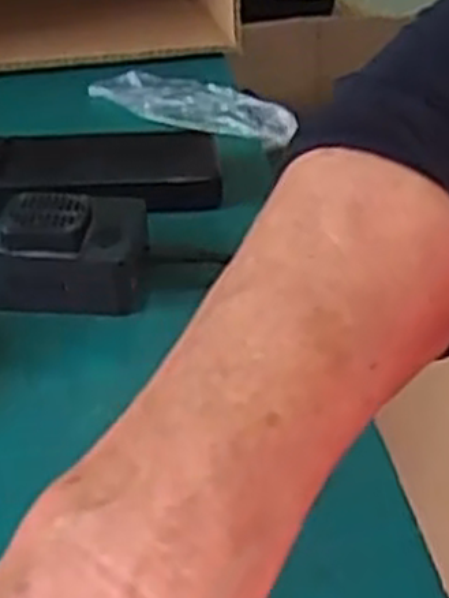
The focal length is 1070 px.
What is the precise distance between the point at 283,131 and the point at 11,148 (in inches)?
7.80

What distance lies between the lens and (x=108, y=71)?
32.74 inches

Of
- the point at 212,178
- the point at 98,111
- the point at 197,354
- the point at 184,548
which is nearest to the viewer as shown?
the point at 184,548

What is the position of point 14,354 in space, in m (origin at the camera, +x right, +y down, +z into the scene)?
(-0.102, 0.026, 0.522)

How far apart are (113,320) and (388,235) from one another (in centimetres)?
30.7

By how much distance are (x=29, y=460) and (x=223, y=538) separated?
0.838ft

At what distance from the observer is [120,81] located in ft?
2.649

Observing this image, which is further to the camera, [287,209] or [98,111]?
[98,111]

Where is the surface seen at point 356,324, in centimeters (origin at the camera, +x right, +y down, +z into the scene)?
(3.0, 0.6, 24.4)

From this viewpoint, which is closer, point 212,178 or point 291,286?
point 291,286

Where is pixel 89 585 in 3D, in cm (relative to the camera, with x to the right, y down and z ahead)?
(-2.6, 5.6, 21.4)

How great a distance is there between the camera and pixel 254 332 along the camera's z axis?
0.799 feet

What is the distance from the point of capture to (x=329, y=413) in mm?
239

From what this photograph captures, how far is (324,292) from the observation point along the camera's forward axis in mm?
247

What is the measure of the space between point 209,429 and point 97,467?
2.7 centimetres

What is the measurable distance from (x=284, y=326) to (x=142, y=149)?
43.5cm

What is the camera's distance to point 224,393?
0.234 meters

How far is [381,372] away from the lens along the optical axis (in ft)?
0.803

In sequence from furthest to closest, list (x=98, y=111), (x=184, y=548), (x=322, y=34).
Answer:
(x=322, y=34) → (x=98, y=111) → (x=184, y=548)

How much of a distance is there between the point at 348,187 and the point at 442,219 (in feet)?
0.078

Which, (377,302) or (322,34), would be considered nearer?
(377,302)

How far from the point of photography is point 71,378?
0.505 metres

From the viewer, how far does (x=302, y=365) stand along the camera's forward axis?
0.773ft
